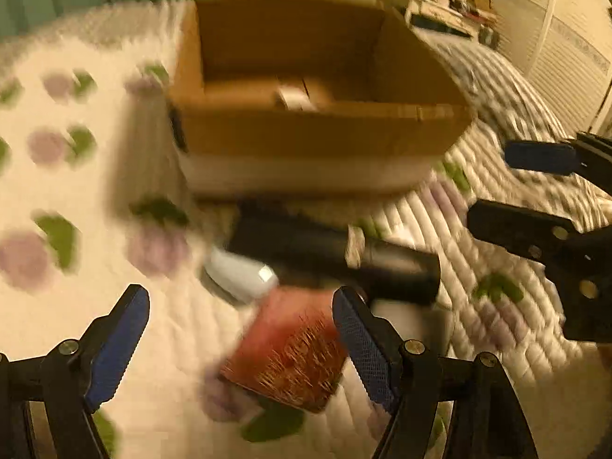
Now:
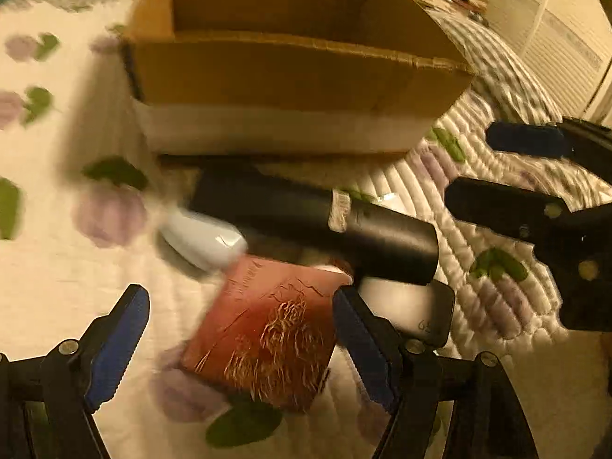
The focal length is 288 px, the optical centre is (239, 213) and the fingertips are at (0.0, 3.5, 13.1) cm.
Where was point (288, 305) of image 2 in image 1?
[311, 324]
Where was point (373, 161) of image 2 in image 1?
[386, 195]
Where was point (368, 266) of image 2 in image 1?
[378, 289]
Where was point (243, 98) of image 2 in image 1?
[272, 153]
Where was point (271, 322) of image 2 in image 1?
[297, 338]
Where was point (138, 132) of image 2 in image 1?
[177, 173]
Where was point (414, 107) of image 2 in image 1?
[420, 149]
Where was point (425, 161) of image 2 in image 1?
[434, 193]
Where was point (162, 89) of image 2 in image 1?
[203, 144]
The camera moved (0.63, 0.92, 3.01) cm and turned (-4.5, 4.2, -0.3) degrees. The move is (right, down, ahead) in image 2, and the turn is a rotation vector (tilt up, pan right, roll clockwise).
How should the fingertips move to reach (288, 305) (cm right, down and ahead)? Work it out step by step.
Same point in image 1: (311, 324)
Lens distortion: small
Corrected for the turn = (311, 324) rotated by (4.5, -4.2, 0.3) degrees = (287, 298)
Shift in y = 298 - 305 = -7 px, too small to triangulate
Depth: about 12.7 cm
Right of the camera: about 2.3 cm
Down from the camera: about 4.3 cm
Offset = (right, down, depth) - fingertips = (2.3, 4.3, 12.7) - (0.0, 3.5, 13.1) = (2.3, 0.8, -0.4) cm
Would closing now pinch that exact spot? maybe
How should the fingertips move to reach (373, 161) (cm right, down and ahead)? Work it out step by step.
Same point in image 1: (386, 195)
Lens distortion: too large to triangulate
Depth: about 22.4 cm
Right of the camera: about 11.5 cm
Down from the camera: about -4.4 cm
Offset = (right, down, depth) - fingertips = (11.5, -4.4, 22.4) - (0.0, 3.5, 13.1) = (11.5, -7.9, 9.3) cm
Would closing now pinch that exact spot? no
